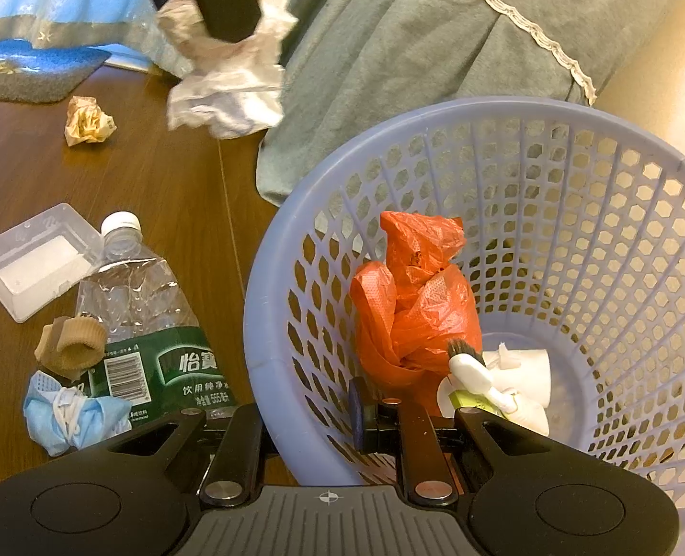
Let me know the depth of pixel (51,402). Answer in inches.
Roughly 4 in.

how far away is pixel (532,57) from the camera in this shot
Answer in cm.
Approximately 30 cm.

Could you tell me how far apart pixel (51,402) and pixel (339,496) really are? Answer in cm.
14 cm or so.

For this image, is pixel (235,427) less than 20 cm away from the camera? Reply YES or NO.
YES

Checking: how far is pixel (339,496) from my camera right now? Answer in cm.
That's 5 cm.

